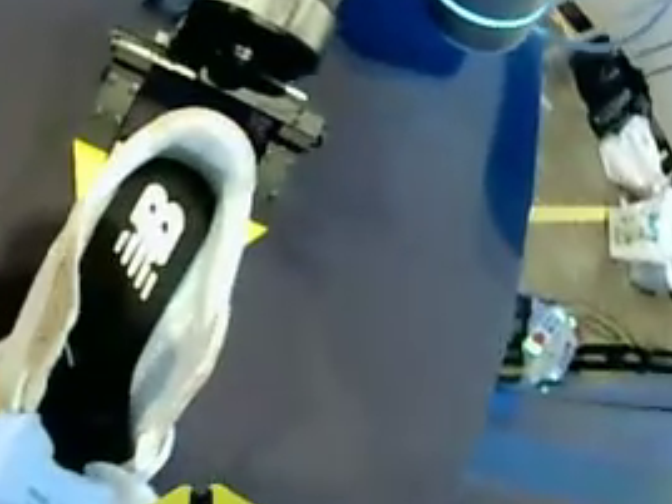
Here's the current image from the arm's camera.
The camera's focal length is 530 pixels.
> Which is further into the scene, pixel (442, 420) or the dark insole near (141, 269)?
pixel (442, 420)
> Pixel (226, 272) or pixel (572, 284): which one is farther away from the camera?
pixel (572, 284)
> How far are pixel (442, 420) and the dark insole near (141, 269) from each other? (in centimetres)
28.5
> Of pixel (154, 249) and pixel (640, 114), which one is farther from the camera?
pixel (640, 114)
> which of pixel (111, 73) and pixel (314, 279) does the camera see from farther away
pixel (314, 279)
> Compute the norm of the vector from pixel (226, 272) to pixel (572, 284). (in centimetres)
186.8
